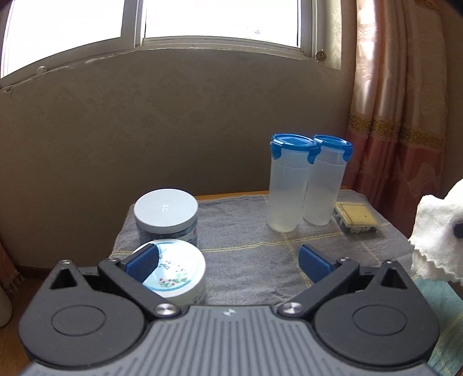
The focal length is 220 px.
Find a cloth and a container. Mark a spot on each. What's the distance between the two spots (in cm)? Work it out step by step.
Cloth: pixel (251, 261), depth: about 32.1 cm
Container: pixel (164, 213), depth: about 30.1 cm
Gap in the image plane: about 14.8 cm
Depth gap = 32.1 - 30.1 = 2.0 cm
Total distance = sqrt(gap in the image plane^2 + depth gap^2) = sqrt(14.8^2 + 2.0^2) = 14.9 cm
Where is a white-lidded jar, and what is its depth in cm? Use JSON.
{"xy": [179, 276], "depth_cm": 22.4}
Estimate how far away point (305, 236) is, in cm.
37.4
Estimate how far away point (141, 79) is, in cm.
51.8
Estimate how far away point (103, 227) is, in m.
0.702
